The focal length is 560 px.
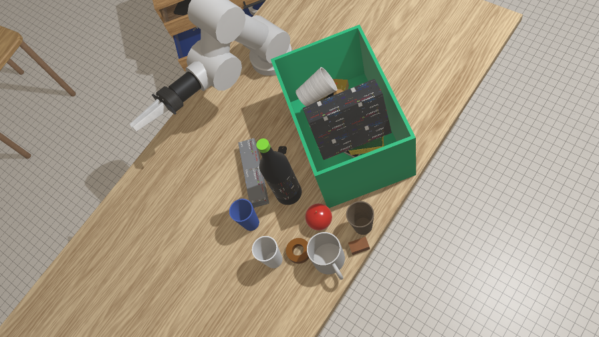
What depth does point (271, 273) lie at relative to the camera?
4.902ft

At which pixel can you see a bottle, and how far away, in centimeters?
(279, 174), 139.8 centimeters

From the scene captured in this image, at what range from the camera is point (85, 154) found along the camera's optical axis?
2666mm

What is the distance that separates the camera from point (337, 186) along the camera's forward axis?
143.6 centimetres

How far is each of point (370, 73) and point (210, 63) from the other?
0.45 metres

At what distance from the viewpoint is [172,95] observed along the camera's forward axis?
1487 mm

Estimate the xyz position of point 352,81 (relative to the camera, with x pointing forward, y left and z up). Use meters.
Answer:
(1.697, -0.162, 0.264)

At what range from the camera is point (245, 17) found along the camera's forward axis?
1.49 meters

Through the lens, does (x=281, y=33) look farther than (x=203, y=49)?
Yes

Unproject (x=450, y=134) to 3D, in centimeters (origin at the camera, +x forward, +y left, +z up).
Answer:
(235.1, -63.9, 14.5)

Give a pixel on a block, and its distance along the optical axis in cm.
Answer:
(359, 245), 145.7 cm

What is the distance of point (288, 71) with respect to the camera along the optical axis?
1.58m

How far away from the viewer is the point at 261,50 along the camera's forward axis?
166.3 centimetres

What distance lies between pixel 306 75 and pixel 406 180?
0.42 meters

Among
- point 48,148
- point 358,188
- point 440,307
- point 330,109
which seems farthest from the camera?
point 48,148

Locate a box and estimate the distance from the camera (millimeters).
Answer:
(348, 119), 1395 millimeters

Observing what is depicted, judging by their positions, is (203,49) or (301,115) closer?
(203,49)

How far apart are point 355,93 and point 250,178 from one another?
0.41 m

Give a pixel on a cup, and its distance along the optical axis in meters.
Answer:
(267, 251), 1.496 meters

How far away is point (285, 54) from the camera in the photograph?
1518 mm

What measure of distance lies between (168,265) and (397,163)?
0.69 metres
